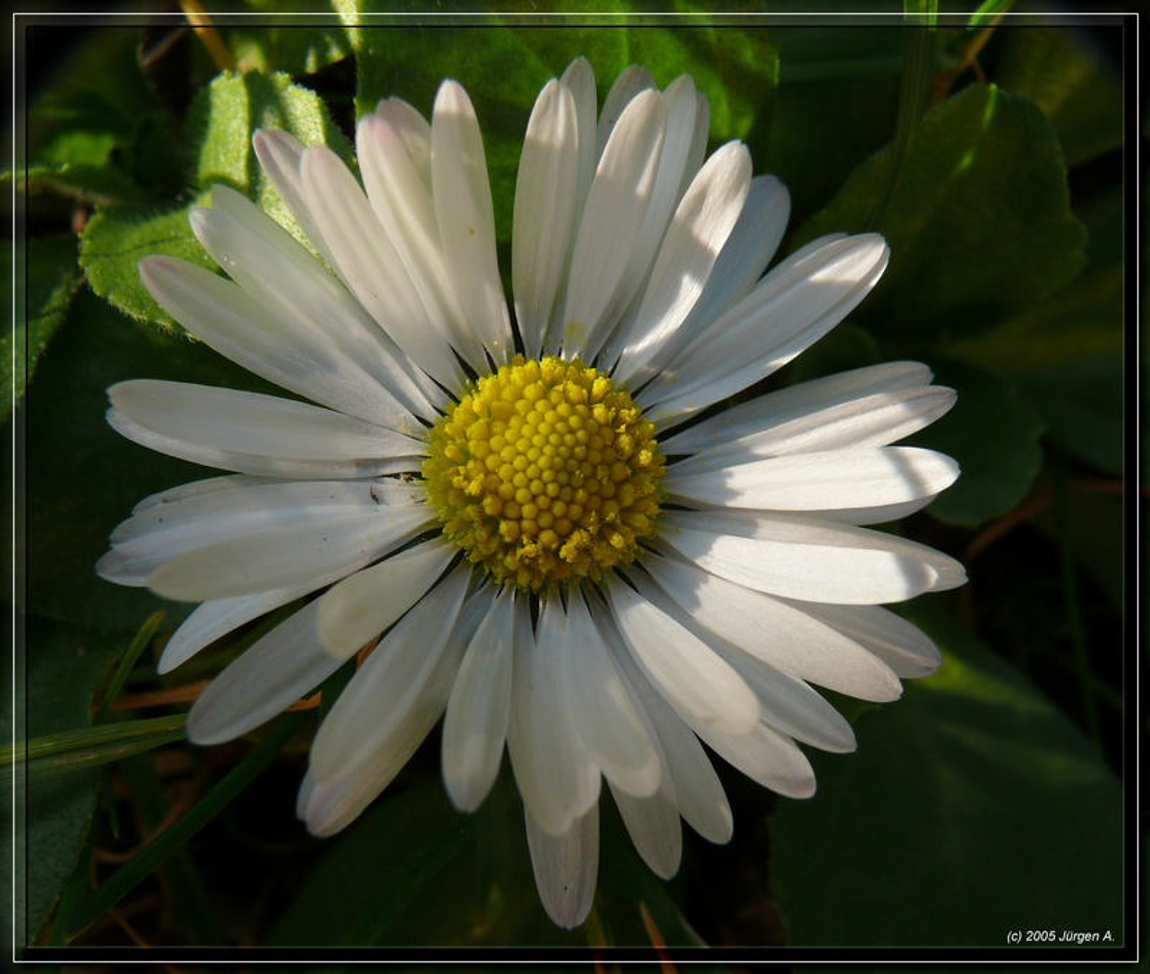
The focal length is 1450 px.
Please determine how far apart the yellow disc floret at (x=544, y=474) and the white petal at (x=258, y=430) are. Measure in cm.
Answer:
0.8 cm.
Please determine how far apart the blade of grass at (x=187, y=823) and the green leaf at (x=542, y=59) are.
A. 2.5 cm B. 1.3 cm
Answer:
A. 2.5 cm
Please determine how far apart pixel (x=848, y=586) and the white daisy at (x=538, y=469) are. Measure in cm.
Answer:
0.9 cm.
